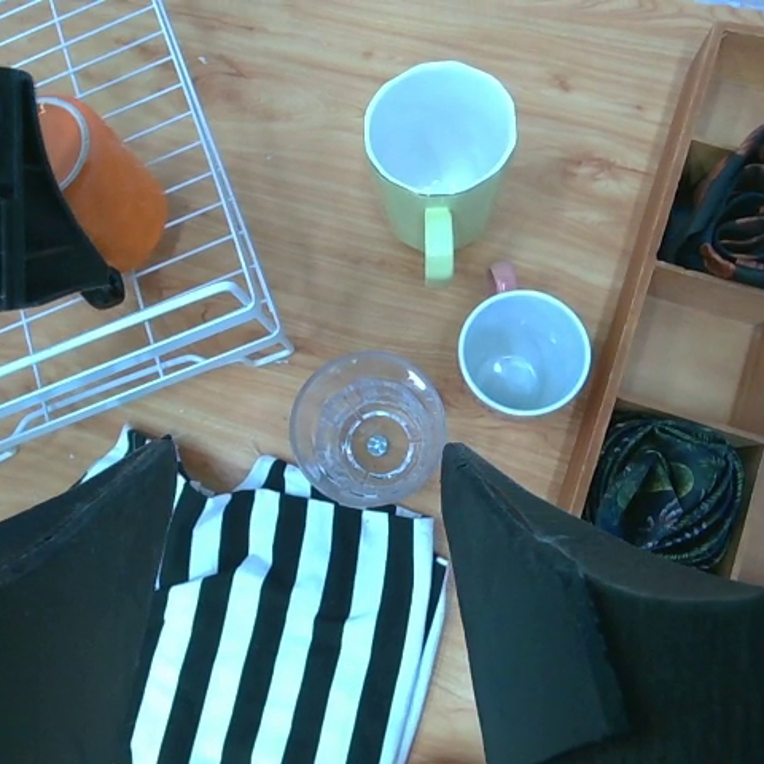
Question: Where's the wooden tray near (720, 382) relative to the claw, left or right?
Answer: right

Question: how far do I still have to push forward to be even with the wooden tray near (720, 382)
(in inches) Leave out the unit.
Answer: 6.6

